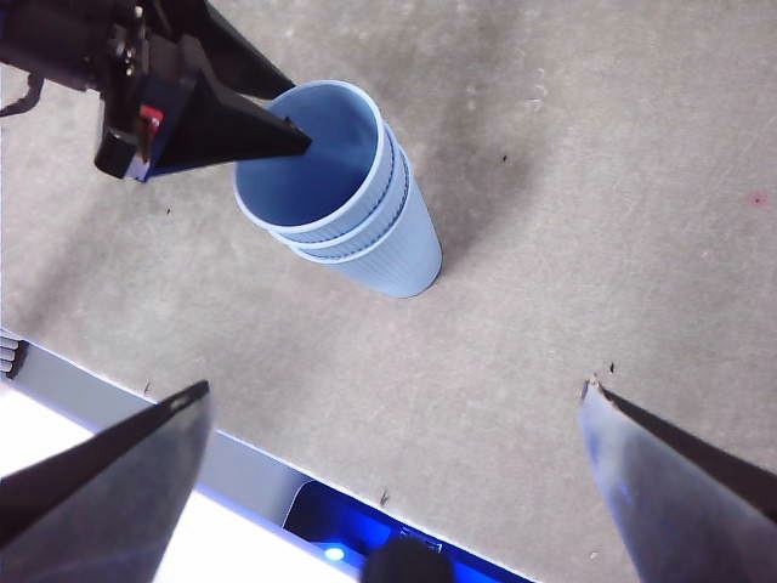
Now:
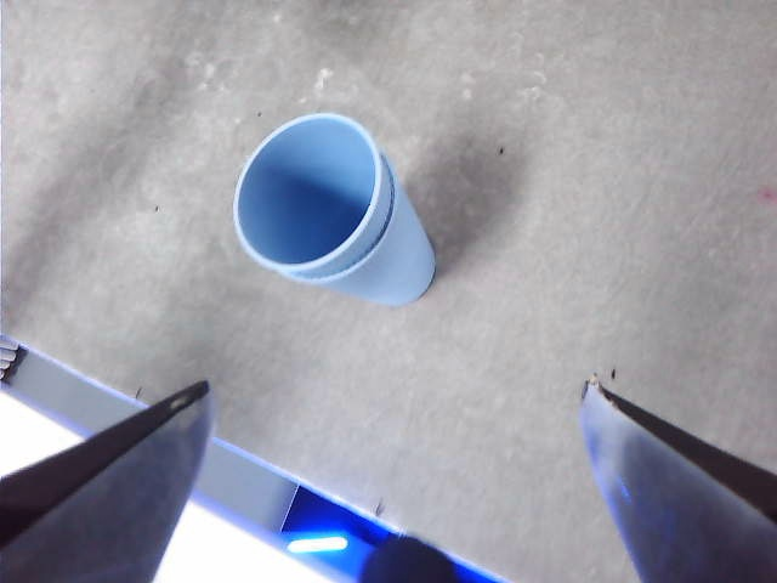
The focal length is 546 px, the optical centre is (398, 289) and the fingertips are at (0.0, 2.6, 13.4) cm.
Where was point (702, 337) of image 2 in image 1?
[697, 332]
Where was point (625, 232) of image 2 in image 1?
[623, 234]
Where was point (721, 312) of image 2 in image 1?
[715, 309]
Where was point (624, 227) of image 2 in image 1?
[622, 229]
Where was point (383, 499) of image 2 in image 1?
[387, 489]
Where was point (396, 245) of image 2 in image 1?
[405, 235]
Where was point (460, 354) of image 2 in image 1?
[464, 349]
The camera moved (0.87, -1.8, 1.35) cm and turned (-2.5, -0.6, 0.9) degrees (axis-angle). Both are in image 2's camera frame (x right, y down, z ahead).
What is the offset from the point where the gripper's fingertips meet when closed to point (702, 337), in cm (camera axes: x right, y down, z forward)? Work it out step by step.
Same point in image 1: (697, 332)
Lens distortion: small
With the camera's turn undone = (697, 332) rotated by (2.5, 0.6, -0.9) degrees = (704, 304)
Shift in y = 304 - 337 = -33 px
Pixels from centre = 304 - 289 = 15 px
Depth = (focal length * move down - pixels from centre * move ahead) / shift = (546 * (-1.8) - 15 * 1.35) / (-33) = (-982.8 - 20.25) / (-33) = -1003.05 / (-33) = 30.4 cm
Right of the camera ~ 16.8 cm
Down from the camera ~ 2.6 cm
From the fingertips = (right, down, depth) - fingertips = (16.8, 2.6, 30.4) - (0.0, 2.6, 13.4) = (16.8, 0.0, 17.0) cm
Would closing now pinch that exact spot? no
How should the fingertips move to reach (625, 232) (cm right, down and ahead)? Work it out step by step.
Same point in image 1: (623, 234)
Lens distortion: small
With the camera's turn undone = (623, 234) rotated by (2.5, 0.6, -0.9) degrees = (630, 206)
Shift in y = 206 - 232 = -26 px
Pixels from centre = 206 - 289 = -83 px
Depth = (focal length * move down - pixels from centre * move ahead) / shift = (546 * (-1.8) - (-83) * 1.35) / (-26) = (-982.8 - (-112.05)) / (-26) = -870.75 / (-26) = 33.5 cm
Right of the camera = (x - centre x) * depth / focal length = (625 - 398) * 33.5 / 546 = 13.9 cm
Down from the camera = (y - centre y) * depth / focal length = (232 - 289) * 33.5 / 546 = -3.5 cm
From the fingertips = (right, down, depth) - fingertips = (13.9, -3.5, 33.5) - (0.0, 2.6, 13.4) = (13.9, -6.1, 20.1) cm
Would closing now pinch that exact spot? no
